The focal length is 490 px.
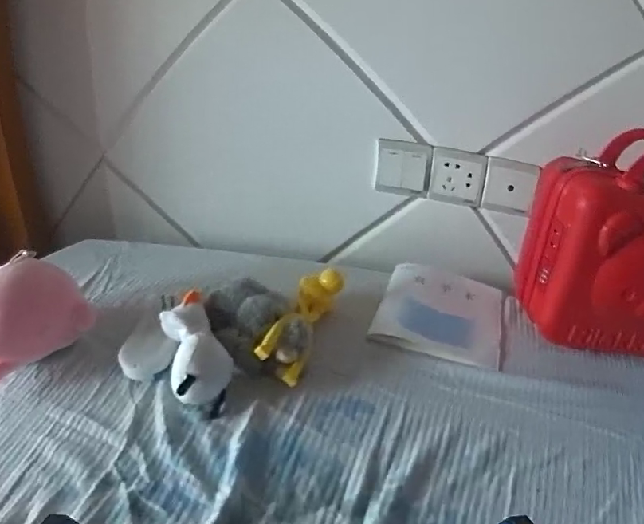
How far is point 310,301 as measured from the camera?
0.599 meters

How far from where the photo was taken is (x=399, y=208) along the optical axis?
0.780 metres

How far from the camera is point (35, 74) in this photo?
74.2 centimetres

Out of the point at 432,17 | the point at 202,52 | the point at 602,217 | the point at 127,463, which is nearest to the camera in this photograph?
the point at 127,463

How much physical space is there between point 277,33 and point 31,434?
0.623 metres

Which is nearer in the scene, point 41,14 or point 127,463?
point 127,463

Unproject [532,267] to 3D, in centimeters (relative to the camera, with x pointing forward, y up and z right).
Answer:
(59.5, 0.3, 26.9)

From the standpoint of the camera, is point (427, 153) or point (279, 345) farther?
point (427, 153)

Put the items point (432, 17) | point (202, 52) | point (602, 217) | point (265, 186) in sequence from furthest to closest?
point (265, 186)
point (202, 52)
point (432, 17)
point (602, 217)

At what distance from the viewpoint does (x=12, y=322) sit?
1.539 ft

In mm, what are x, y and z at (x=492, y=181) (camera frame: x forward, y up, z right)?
(723, 133, 261)

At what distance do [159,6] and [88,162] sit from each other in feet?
1.043

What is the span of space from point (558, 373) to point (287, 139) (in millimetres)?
516

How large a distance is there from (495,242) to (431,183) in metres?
0.145

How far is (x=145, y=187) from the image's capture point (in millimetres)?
836

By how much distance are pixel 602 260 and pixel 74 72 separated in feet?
2.765

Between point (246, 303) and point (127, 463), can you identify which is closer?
point (127, 463)

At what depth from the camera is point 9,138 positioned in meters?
0.710

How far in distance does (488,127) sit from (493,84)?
67mm

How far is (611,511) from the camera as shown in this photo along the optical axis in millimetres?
379

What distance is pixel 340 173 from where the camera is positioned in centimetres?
77.1

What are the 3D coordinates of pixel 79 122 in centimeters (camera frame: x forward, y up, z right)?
(78.6, 27.2, -42.2)

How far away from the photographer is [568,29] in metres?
0.592
